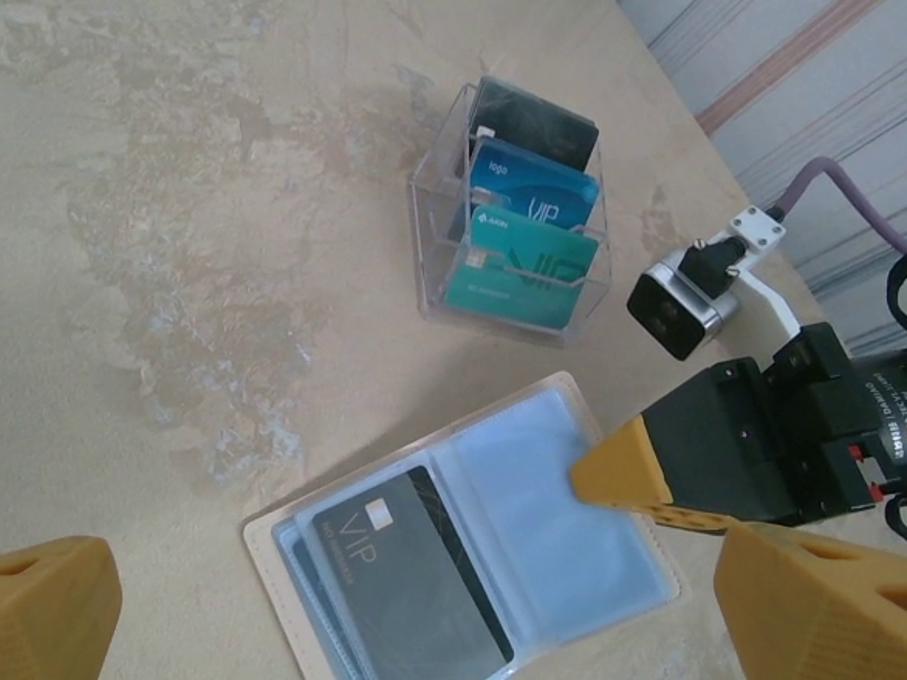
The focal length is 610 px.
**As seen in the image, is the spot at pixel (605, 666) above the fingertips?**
No.

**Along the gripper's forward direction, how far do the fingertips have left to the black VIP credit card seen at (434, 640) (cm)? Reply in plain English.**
Along the gripper's pointing direction, the black VIP credit card seen at (434, 640) lies ahead of the fingertips by 9.6 centimeters.

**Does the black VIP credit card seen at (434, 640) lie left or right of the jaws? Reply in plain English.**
Compared with the jaws, the black VIP credit card seen at (434, 640) is off to the right.

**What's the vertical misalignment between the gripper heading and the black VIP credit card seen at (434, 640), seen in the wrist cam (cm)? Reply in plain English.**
In the end effector frame, the vertical misalignment between the approach axis and the black VIP credit card seen at (434, 640) is 14.7 centimeters down.

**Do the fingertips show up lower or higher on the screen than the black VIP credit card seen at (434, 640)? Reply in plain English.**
In the photo, the fingertips appear higher than the black VIP credit card seen at (434, 640).

